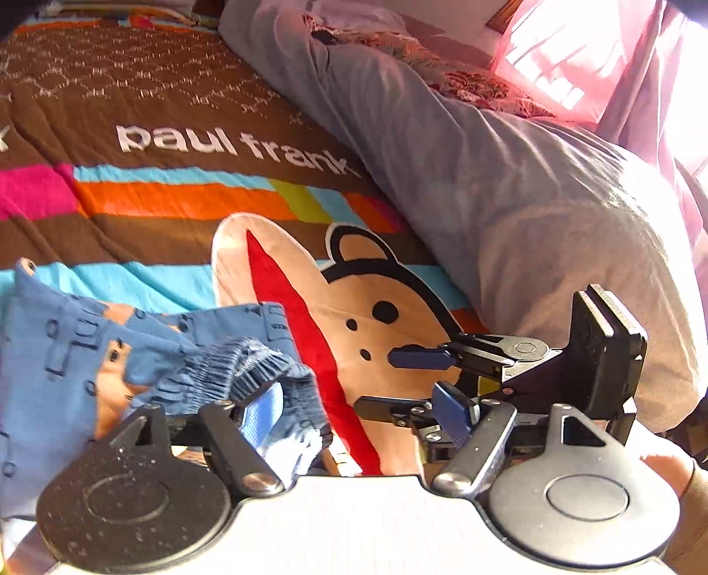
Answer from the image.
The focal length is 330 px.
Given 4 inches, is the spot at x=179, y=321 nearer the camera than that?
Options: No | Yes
No

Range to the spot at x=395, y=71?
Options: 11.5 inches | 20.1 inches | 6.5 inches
20.1 inches

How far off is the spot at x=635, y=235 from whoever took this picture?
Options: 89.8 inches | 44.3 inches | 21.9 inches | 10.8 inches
10.8 inches

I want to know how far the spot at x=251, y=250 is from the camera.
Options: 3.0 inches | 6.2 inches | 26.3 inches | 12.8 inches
12.8 inches

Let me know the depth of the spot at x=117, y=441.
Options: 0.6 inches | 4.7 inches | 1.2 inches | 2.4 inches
2.4 inches

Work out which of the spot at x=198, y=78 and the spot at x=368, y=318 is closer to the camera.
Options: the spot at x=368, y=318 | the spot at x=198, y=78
the spot at x=368, y=318

